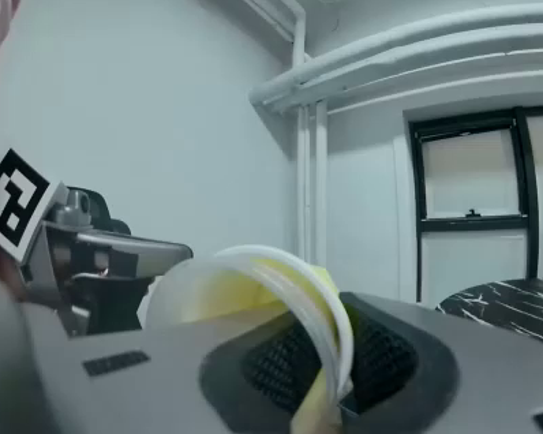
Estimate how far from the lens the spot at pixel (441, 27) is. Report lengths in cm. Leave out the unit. 54.7
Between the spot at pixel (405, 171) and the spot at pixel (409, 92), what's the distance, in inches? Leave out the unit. 25.2
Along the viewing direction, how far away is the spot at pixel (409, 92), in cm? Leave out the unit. 113.1
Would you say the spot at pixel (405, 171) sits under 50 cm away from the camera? no
